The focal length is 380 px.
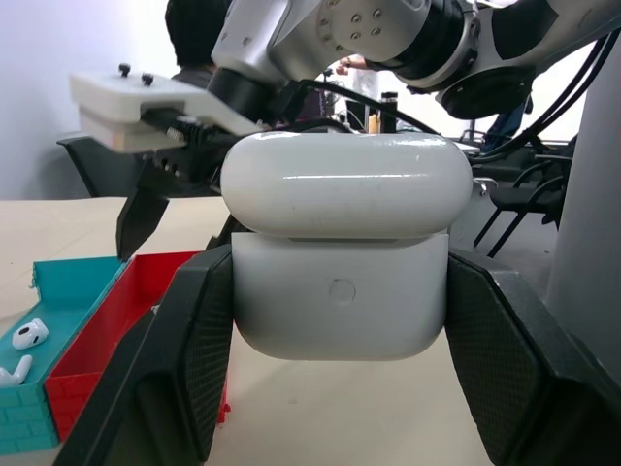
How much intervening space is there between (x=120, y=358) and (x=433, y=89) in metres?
0.290

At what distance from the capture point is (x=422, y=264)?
0.083m

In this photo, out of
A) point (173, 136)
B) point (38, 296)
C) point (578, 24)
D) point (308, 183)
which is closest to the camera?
point (308, 183)

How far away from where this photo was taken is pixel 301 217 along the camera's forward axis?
7.7cm

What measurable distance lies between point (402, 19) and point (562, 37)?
11.0 cm

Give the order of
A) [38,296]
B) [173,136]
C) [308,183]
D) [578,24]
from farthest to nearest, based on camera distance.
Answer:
[38,296] → [578,24] → [173,136] → [308,183]

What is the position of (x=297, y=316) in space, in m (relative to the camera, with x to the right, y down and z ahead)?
(-0.002, 0.018, 0.085)

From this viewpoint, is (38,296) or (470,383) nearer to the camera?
(470,383)

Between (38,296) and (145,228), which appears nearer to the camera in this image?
(145,228)

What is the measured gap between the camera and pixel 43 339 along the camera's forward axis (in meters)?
0.302

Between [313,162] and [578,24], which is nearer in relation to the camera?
[313,162]

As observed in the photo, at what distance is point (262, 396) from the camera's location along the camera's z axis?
0.250m

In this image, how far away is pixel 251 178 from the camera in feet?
0.253

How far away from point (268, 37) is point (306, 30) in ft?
0.076

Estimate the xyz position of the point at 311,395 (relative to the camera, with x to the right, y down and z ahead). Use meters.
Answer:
(0.003, 0.106, 0.251)

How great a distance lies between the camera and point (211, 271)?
7.8 centimetres

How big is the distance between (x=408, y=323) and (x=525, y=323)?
26mm

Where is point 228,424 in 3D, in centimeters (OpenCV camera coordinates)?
(-4.7, 11.4, 22.8)

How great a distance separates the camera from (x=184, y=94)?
17.0 cm

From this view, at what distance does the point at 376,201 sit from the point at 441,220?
0.014 meters

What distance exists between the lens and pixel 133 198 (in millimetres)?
235

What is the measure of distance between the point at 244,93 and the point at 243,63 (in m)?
0.017

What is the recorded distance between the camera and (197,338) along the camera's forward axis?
0.065 m
